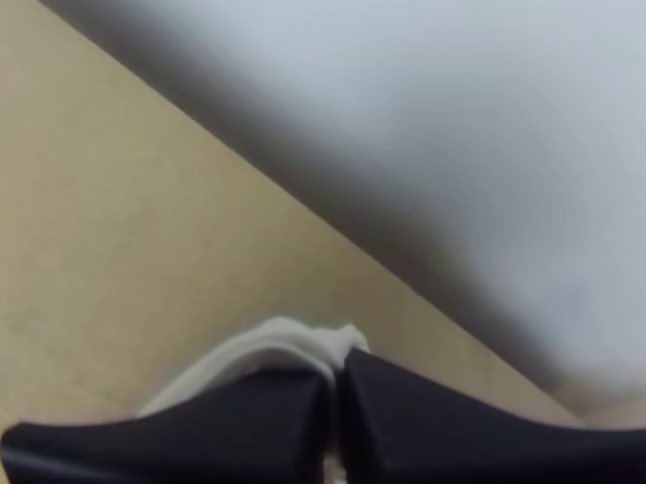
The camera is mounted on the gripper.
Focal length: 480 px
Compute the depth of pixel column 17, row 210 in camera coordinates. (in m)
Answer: 0.154
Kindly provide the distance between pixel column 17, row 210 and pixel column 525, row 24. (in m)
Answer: 0.384
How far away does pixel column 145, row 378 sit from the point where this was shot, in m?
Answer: 0.170
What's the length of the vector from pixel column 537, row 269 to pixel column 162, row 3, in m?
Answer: 0.553
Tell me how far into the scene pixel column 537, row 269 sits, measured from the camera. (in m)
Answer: 0.599
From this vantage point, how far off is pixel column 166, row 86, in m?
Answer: 0.457
